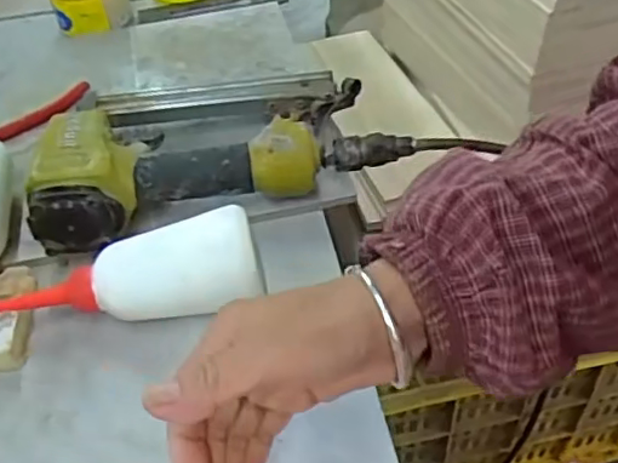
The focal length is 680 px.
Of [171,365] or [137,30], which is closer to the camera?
[171,365]

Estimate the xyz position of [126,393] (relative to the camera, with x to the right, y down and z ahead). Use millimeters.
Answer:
(-108, 96, 398)

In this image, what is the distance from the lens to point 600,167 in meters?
0.29

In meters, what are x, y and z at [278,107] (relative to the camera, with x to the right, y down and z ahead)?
(-0.024, -0.097, 0.535)

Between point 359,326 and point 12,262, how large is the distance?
0.975 feet

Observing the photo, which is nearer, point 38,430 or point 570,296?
point 570,296

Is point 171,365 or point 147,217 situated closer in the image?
point 171,365

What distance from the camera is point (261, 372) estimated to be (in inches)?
10.46

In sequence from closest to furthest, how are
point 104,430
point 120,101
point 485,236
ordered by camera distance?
1. point 485,236
2. point 104,430
3. point 120,101

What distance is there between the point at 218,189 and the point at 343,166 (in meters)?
0.09

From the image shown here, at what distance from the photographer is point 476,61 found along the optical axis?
608mm

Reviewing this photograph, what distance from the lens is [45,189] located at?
429mm

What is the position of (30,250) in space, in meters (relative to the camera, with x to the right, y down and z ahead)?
(-0.195, 0.013, 0.471)

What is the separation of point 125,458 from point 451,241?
216mm

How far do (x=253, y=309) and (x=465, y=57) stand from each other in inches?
16.33

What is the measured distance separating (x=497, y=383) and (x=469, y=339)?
1.13 inches

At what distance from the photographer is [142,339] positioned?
42.6 centimetres

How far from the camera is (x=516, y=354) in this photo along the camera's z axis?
0.955ft

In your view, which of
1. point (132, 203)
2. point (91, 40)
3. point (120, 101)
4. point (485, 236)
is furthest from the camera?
point (91, 40)

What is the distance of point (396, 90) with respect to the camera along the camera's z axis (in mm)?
692

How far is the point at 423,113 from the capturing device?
70.6 cm

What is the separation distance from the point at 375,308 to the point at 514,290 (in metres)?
0.06

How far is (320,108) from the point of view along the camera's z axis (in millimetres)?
531
